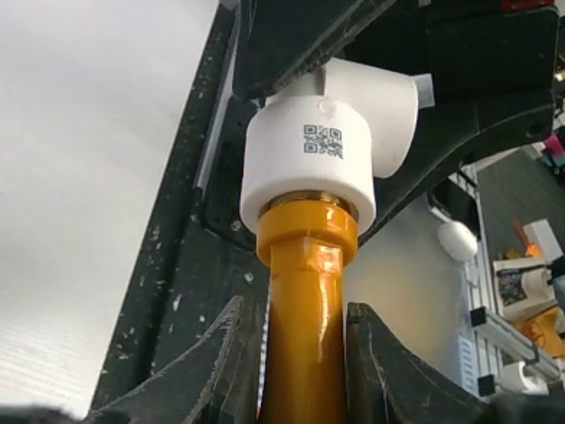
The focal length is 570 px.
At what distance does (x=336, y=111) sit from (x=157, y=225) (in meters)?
0.391

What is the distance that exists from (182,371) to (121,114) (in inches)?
19.15

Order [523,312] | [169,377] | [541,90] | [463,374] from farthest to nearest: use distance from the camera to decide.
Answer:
1. [523,312]
2. [463,374]
3. [541,90]
4. [169,377]

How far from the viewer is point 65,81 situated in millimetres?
514

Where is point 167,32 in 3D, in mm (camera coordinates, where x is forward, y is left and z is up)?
(644, 126, 199)

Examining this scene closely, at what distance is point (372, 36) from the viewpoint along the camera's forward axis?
0.241 meters

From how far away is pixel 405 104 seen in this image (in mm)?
169

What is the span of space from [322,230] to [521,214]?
3946mm

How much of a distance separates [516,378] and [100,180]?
2.252ft

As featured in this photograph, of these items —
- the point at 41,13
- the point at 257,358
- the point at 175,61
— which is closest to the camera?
the point at 257,358

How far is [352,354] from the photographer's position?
0.110 m

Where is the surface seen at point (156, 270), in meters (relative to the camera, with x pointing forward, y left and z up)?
(0.499, 0.109, -0.051)

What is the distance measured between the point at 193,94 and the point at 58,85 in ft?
0.526

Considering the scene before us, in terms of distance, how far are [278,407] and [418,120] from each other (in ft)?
0.515

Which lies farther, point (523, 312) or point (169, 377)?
point (523, 312)

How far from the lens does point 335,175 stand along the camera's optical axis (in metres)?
0.142

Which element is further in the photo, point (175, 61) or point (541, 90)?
point (175, 61)

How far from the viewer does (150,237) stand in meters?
0.508

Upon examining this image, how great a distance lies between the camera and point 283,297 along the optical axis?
0.133 metres

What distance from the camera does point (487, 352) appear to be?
33.52 inches

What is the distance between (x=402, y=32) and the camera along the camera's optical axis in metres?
0.236

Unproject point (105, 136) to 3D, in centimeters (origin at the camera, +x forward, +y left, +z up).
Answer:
(51.9, 15.8, 6.7)

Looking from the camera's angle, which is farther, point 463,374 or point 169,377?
point 463,374
